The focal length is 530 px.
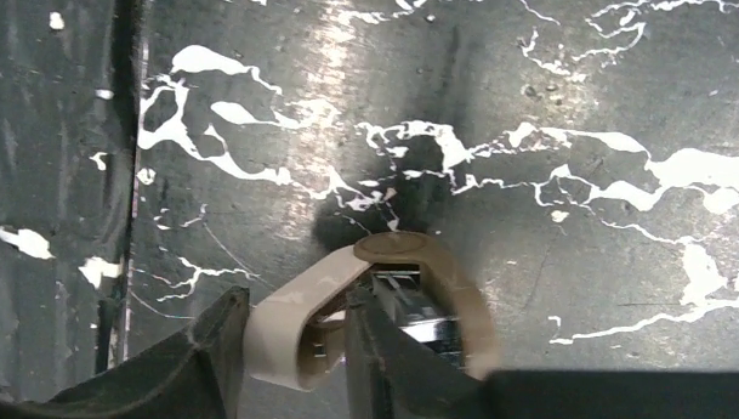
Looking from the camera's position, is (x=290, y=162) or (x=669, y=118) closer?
(x=669, y=118)

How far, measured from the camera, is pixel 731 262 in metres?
0.164

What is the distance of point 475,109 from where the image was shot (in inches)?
6.49

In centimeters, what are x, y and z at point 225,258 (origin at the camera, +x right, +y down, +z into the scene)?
(-5.4, 1.8, 19.1)

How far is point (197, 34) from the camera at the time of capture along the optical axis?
0.172 metres

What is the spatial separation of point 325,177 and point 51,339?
0.149 m

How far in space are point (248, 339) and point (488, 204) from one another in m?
0.085

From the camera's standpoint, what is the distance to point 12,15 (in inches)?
7.17

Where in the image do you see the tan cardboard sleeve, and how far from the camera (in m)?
(279, 346), 0.138 m

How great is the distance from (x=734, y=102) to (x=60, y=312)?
25.2cm

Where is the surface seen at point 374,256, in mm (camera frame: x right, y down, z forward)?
(1, 15, 164)

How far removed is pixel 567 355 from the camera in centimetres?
18.0

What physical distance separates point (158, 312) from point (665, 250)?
0.590 feet

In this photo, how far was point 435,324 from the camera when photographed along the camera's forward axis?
0.148 meters

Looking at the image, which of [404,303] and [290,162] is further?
[290,162]

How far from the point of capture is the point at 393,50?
16.4 cm

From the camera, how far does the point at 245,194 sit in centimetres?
18.4

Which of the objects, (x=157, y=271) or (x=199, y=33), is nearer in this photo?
(x=199, y=33)

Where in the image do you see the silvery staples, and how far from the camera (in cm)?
(416, 310), 15.1 cm
